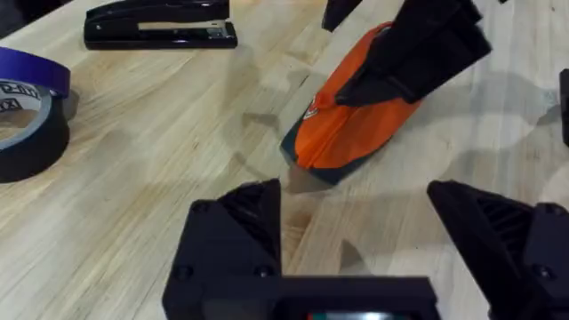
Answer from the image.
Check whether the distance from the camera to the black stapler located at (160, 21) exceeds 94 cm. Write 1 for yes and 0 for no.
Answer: 0
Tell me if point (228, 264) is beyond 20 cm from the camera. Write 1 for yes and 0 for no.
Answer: 0
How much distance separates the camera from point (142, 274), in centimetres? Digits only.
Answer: 27.5
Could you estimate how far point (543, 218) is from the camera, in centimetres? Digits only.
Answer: 12.6
